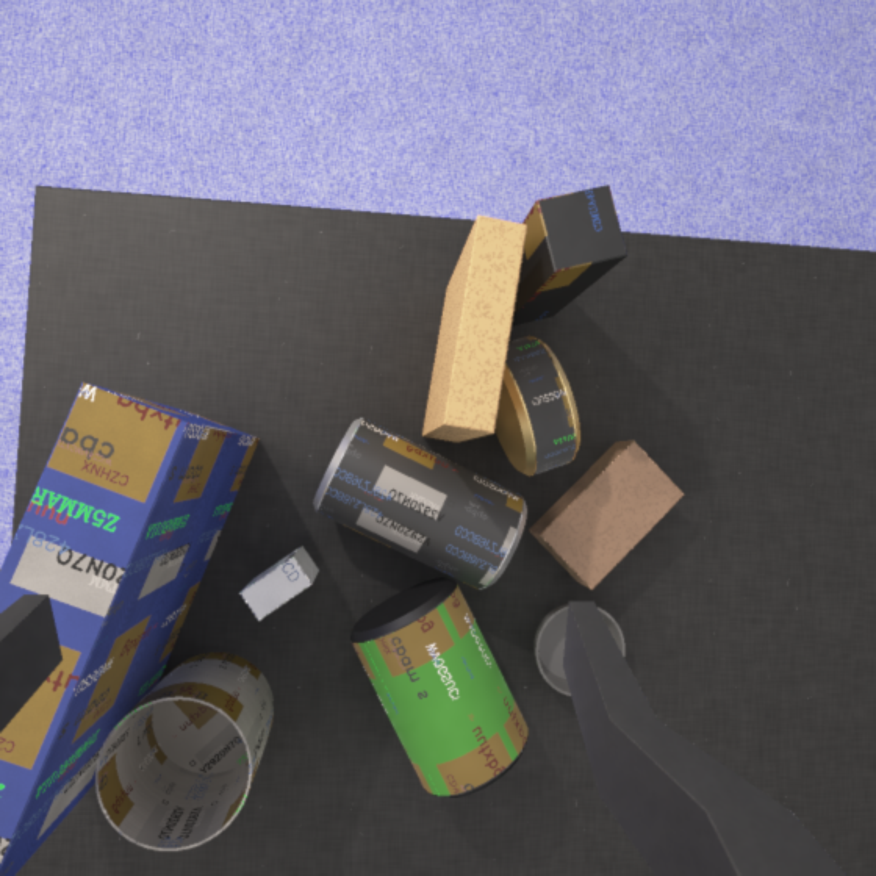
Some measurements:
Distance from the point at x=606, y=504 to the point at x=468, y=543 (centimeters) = 10
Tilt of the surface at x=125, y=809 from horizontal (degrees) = 90
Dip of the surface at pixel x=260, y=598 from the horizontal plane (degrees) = 0
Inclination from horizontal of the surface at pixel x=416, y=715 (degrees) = 30
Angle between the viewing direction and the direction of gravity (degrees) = 6
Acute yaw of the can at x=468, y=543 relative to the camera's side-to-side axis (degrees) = 26
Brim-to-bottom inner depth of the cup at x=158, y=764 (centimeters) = 8
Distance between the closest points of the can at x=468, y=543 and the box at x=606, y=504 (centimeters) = 2
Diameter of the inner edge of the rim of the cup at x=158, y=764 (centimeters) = 8
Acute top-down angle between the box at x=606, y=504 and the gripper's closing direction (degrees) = 45
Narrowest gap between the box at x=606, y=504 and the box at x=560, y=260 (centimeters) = 10
